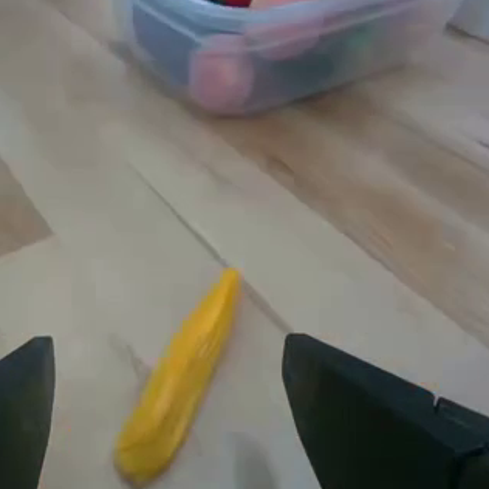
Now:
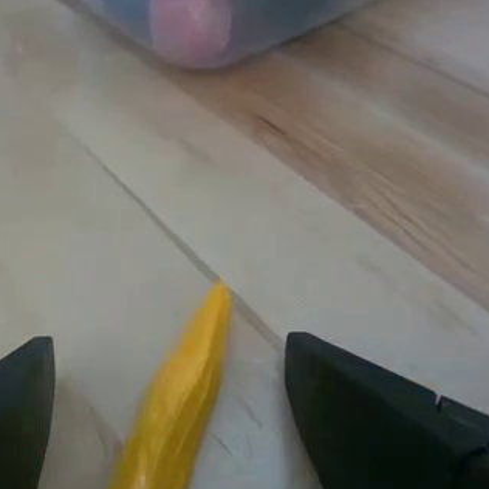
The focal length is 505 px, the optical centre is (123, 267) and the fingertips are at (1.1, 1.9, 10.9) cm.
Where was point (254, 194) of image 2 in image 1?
[266, 213]
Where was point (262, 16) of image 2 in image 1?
[280, 78]
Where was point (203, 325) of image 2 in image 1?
[218, 295]
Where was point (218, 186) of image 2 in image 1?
[238, 205]
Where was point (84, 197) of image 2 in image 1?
[128, 202]
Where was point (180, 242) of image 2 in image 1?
[203, 240]
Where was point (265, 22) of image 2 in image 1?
[282, 83]
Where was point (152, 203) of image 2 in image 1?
[183, 212]
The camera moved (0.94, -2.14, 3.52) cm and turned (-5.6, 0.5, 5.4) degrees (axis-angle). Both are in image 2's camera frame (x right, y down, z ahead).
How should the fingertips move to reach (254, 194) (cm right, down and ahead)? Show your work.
In image 1: (266, 213)
Lens distortion: small
With the camera's turn undone = (266, 213) rotated by (5.6, -0.5, -5.4) degrees = (255, 149)
Disparity in y = 149 - 194 = -45 px
Pixels from centre = 149 - 267 = -118 px
Depth = (focal length * move down - pixels from centre * move ahead) / disparity = (505 * (-2.14) - (-118) * 3.52) / (-45) = (-1080.7 - (-415.36)) / (-45) = -665.34 / (-45) = 14.8 cm
Right of the camera = (x - centre x) * depth / focal length = (254 - 123) * 14.8 / 505 = 3.8 cm
Down from the camera = (y - centre y) * depth / focal length = (194 - 267) * 14.8 / 505 = -2.1 cm
Offset = (right, down, depth) - fingertips = (3.8, -2.1, 14.8) - (1.1, 1.9, 10.9) = (2.7, -4.0, 3.9) cm
Is that point where the fingertips would close? no
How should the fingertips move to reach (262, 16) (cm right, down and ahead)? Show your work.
In image 1: (280, 78)
Lens distortion: small, but the point shifts too little to triangulate reliably
Estimated depth: about 17.3 cm
Right of the camera = (x - centre x) * depth / focal length = (262 - 123) * 17.3 / 505 = 4.8 cm
Down from the camera = (y - centre y) * depth / focal length = (16 - 267) * 17.3 / 505 = -8.6 cm
Offset = (right, down, depth) - fingertips = (4.8, -8.6, 17.3) - (1.1, 1.9, 10.9) = (3.7, -10.5, 6.4) cm
Is that point where the fingertips would close? no
